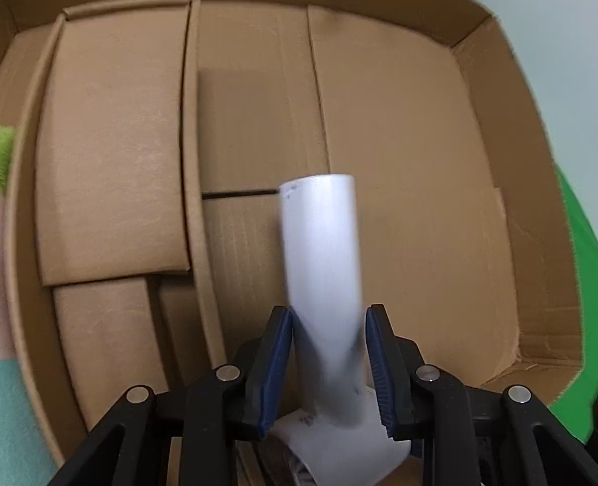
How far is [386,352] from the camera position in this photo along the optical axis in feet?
0.286

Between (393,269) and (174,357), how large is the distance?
145 millimetres

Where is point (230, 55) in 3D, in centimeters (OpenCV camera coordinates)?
(-5.2, -13.1, 18.6)

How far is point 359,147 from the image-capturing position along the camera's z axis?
20.4 cm

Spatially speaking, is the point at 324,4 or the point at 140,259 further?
the point at 324,4

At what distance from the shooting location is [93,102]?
0.105m

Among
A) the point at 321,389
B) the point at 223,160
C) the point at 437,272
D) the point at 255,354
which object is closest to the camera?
the point at 255,354

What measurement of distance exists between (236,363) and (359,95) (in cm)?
20.3

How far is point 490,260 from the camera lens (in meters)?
0.226

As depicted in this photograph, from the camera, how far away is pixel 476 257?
221 millimetres

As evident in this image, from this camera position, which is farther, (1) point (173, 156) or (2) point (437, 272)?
(2) point (437, 272)

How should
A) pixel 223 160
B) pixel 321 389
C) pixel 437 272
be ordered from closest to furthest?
pixel 321 389 < pixel 223 160 < pixel 437 272

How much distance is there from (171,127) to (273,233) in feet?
0.277

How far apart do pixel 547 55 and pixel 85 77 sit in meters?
0.807

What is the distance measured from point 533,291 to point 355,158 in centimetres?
19.7

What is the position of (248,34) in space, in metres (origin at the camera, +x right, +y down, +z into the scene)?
(-0.042, -0.155, 0.193)

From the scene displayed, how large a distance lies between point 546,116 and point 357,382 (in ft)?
2.385

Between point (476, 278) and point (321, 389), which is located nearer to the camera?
point (321, 389)

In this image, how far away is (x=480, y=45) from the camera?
0.228m

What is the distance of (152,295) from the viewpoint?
12.8 centimetres

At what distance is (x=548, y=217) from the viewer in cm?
19.6

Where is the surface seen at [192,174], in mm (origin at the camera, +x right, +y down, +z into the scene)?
(-43, -27, 116)

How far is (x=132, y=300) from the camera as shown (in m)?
0.119
